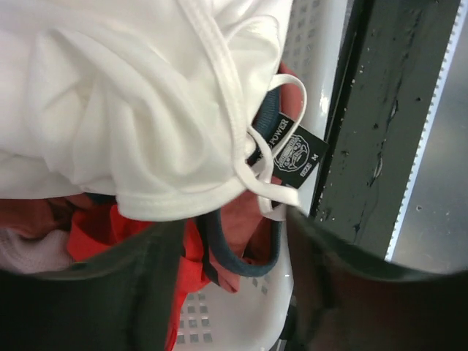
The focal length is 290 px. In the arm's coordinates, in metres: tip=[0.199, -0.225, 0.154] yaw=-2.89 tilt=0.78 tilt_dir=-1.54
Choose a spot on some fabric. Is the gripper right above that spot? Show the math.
Fabric: at (26, 256)
Where the gripper would land: (205, 176)
Error right in the picture ≈ -0.113 m
Error up in the picture ≈ -0.027 m
Picture right, in the arm's axes = (cos(yaw), sin(yaw)) = (cos(-2.89), sin(-2.89)) = (-0.969, -0.249)
Picture up, in the arm's axes = (-sin(yaw), cos(yaw)) = (0.249, -0.969)
Move = error right × picture right + error up × picture up = -0.113 × (-0.969, -0.249) + (-0.027) × (0.249, -0.969) = (0.103, 0.054) m
Target = tip + move = (0.199, -0.225) + (0.103, 0.054) = (0.302, -0.171) m
Distance to move = √(0.103² + 0.054²) = 0.116 m
Lined up (within 0.02 m)? 0.116 ≥ 0.02, so no
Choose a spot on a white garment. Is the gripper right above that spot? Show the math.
White garment: at (130, 98)
Where the gripper would land: (205, 176)
Error right in the picture ≈ -0.043 m
Error up in the picture ≈ 0.051 m
Picture right, in the arm's axes = (cos(yaw), sin(yaw)) = (cos(-2.89), sin(-2.89)) = (-0.969, -0.249)
Picture up, in the arm's axes = (-sin(yaw), cos(yaw)) = (0.249, -0.969)
Move = error right × picture right + error up × picture up = -0.043 × (-0.969, -0.249) + 0.051 × (0.249, -0.969) = (0.054, -0.039) m
Target = tip + move = (0.199, -0.225) + (0.054, -0.039) = (0.253, -0.264) m
Distance to move = √(0.054² + (-0.039)²) = 0.067 m
Lined up (within 0.02 m)? 0.067 ≥ 0.02, so no
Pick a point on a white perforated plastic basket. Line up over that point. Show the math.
White perforated plastic basket: at (244, 321)
Where the gripper would land: (205, 176)
Error right in the picture ≈ 0.021 m
Error up in the picture ≈ -0.104 m
Picture right, in the arm's axes = (cos(yaw), sin(yaw)) = (cos(-2.89), sin(-2.89)) = (-0.969, -0.249)
Picture up, in the arm's axes = (-sin(yaw), cos(yaw)) = (0.249, -0.969)
Move = error right × picture right + error up × picture up = 0.021 × (-0.969, -0.249) + (-0.104) × (0.249, -0.969) = (-0.046, 0.096) m
Target = tip + move = (0.199, -0.225) + (-0.046, 0.096) = (0.153, -0.129) m
Distance to move = √((-0.046)² + 0.096²) = 0.106 m
Lined up before moving (within 0.02 m)? 0.106 ≥ 0.02, so no
